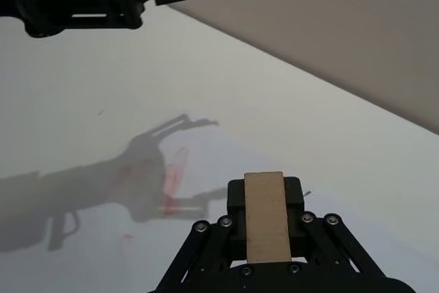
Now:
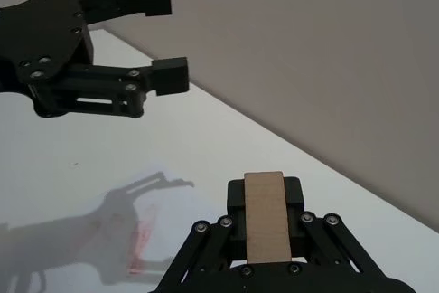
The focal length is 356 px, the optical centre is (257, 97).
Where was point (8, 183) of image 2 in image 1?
[37, 132]
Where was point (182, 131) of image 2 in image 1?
[208, 74]
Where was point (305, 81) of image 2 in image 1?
[337, 9]
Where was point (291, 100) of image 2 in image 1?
[322, 33]
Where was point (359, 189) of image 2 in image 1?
[401, 123]
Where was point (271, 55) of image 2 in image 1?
out of view
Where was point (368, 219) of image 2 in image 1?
[413, 153]
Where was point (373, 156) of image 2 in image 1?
[416, 86]
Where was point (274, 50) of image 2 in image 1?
out of view
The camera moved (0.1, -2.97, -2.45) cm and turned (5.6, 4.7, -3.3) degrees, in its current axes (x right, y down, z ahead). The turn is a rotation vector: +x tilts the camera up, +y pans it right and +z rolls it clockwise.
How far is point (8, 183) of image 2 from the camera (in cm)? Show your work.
Same point in image 1: (37, 132)
Lens distortion: small
Corrected for the turn = (37, 132) rotated by (-5.6, -4.7, 3.3) degrees = (-12, 156)
Disparity in y = 156 - 183 = -27 px
Pixels from centre = 156 - 97 = 59 px
Depth = (focal length × move down - pixels from centre × move ahead) / disparity = (356 × (-2.97) - 59 × (-2.45)) / (-27) = (-1057.32 - (-144.55)) / (-27) = -912.77 / (-27) = 33.8 cm
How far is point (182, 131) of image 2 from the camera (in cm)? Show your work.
Same point in image 1: (208, 74)
Lens distortion: small
Corrected for the turn = (208, 74) rotated by (-5.6, -4.7, 3.3) degrees = (178, 105)
Disparity in y = 105 - 131 = -26 px
Pixels from centre = 105 - 97 = 8 px
Depth = (focal length × move down - pixels from centre × move ahead) / disparity = (356 × (-2.97) - 8 × (-2.45)) / (-26) = (-1057.32 - (-19.6)) / (-26) = -1037.72 / (-26) = 39.9 cm
